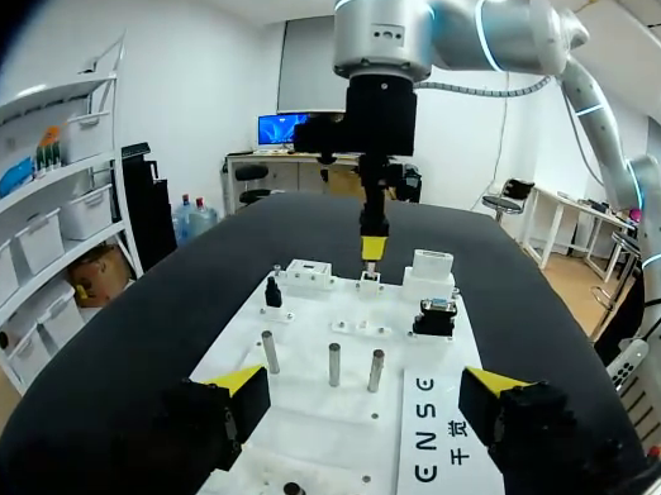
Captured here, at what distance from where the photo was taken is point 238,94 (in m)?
2.495

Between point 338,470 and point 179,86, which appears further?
point 179,86

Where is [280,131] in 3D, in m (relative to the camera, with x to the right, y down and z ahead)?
(-0.605, -1.355, 2.867)

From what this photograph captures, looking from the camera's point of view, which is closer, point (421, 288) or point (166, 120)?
point (421, 288)

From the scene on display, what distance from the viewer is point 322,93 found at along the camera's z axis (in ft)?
9.645

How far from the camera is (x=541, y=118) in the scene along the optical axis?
1984 millimetres

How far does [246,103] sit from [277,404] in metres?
3.204

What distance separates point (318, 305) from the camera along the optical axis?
29.3 centimetres

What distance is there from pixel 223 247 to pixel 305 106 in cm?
316.4

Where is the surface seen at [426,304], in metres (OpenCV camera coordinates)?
(0.086, 0.051, 0.226)

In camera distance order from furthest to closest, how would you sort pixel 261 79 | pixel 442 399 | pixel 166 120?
pixel 261 79 > pixel 166 120 > pixel 442 399

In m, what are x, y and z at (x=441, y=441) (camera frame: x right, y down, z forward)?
(0.072, 0.132, 0.135)

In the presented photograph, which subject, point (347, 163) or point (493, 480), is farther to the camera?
point (347, 163)

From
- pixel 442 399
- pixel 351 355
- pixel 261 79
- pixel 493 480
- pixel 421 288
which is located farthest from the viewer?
pixel 261 79

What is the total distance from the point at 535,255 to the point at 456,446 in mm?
3076

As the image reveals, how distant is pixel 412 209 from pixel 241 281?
529 millimetres

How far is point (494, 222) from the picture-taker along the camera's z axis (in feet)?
2.218

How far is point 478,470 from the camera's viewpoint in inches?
4.19

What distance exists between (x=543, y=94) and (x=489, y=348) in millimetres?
3270

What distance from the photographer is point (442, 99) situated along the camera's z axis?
2.449 metres

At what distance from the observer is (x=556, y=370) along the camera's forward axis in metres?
0.183

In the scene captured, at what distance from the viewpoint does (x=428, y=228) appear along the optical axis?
572mm

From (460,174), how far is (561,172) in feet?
4.033
